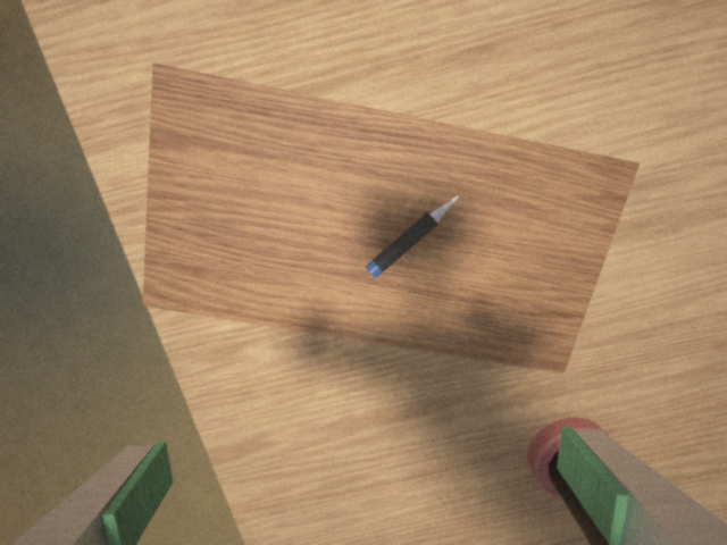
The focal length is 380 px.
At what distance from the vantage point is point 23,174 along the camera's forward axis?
0.92 m

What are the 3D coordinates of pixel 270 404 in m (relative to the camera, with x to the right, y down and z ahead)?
(-0.095, 0.136, 0.396)

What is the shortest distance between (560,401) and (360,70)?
0.38 m

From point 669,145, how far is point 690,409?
0.28 meters

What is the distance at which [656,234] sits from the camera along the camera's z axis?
0.36 metres

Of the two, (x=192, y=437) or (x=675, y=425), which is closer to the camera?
(x=675, y=425)

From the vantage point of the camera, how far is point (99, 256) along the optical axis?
0.98 meters

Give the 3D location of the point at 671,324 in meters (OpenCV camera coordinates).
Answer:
(0.307, 0.051, 0.382)

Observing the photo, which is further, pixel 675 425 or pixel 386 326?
pixel 675 425

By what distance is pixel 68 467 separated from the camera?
114.5 centimetres

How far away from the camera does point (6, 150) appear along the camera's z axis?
90.9 centimetres

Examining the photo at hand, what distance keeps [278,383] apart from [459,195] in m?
0.25

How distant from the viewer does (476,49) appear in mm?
313

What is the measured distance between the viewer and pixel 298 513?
1.421 feet

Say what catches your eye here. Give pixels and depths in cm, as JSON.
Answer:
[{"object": "marker", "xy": [408, 240], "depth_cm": 33.8}]

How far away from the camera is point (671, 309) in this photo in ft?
1.24

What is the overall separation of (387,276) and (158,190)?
21.8cm

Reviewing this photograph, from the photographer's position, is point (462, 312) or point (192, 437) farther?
point (192, 437)
